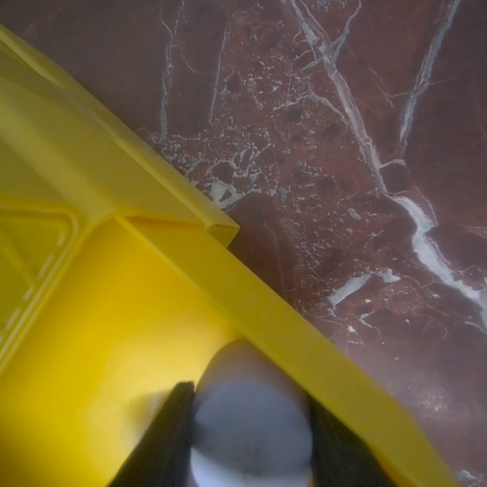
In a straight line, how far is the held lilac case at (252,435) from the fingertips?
19 mm
